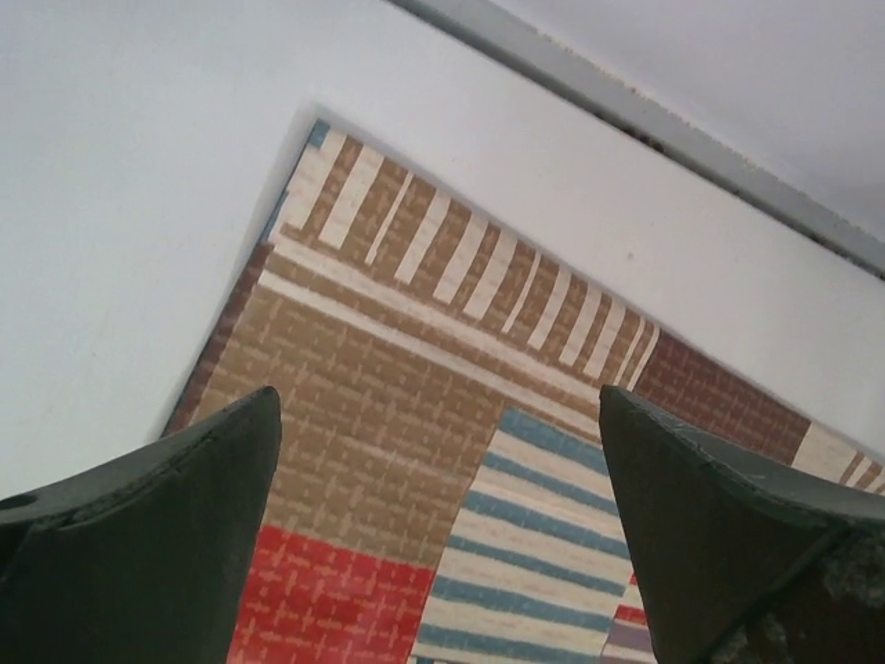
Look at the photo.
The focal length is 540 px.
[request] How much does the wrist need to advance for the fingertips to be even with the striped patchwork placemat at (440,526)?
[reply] 33 mm
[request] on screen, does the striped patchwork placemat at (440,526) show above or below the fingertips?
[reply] below
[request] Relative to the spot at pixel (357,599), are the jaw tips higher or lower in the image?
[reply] higher
